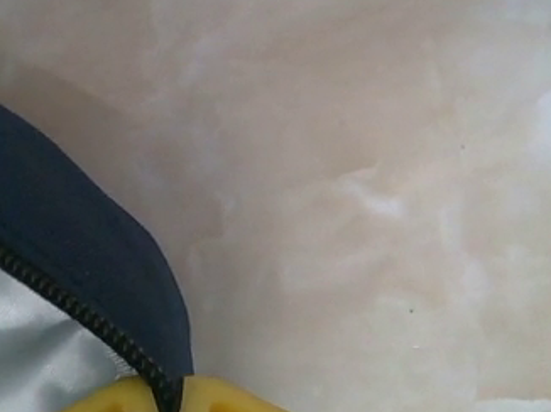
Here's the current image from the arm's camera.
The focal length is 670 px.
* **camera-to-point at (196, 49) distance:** 18 centimetres
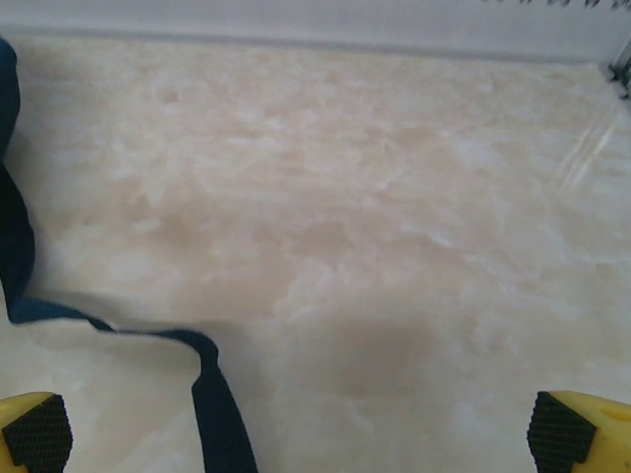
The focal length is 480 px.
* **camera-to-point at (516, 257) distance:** 28 centimetres
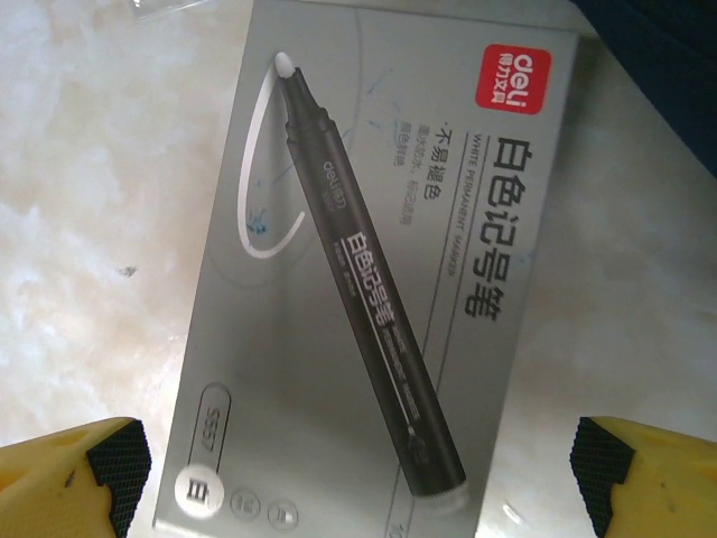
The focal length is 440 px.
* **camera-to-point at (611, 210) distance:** 13 centimetres
